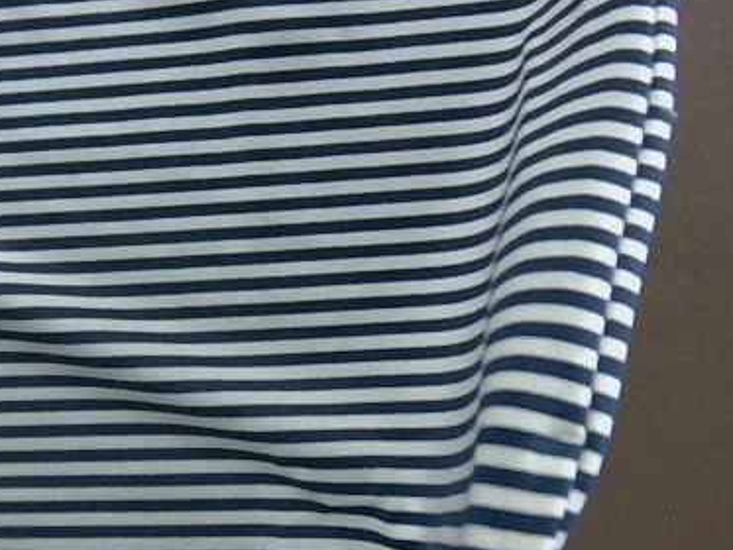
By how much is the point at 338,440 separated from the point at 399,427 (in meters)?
0.01

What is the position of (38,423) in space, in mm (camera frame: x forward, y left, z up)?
(232, 82, -37)

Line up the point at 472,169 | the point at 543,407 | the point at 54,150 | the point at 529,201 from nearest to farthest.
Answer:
the point at 543,407 → the point at 529,201 → the point at 472,169 → the point at 54,150

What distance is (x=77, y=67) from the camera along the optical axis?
25.1 centimetres

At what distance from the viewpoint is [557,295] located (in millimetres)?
193

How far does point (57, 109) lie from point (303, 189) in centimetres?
7.5

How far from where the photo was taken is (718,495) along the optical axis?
0.22 meters

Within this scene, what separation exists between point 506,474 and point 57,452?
0.12 meters

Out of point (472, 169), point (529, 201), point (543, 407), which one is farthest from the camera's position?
point (472, 169)

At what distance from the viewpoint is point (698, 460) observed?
0.22 meters

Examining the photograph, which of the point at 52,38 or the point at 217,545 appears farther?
the point at 52,38

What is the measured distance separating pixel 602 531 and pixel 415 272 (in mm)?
76

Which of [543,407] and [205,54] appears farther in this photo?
[205,54]

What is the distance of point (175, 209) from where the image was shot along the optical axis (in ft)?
0.79

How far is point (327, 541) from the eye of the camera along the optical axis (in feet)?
0.71

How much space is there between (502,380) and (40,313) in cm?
12.1

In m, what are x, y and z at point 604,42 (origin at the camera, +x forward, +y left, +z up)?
(0.210, -0.056, 0.055)

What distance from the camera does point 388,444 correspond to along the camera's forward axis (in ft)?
0.71

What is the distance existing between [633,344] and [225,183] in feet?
0.36

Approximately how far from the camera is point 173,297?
9.22 inches

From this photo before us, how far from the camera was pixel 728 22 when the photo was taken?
215mm

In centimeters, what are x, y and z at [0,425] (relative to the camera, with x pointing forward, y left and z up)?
(23.3, 9.2, -3.8)
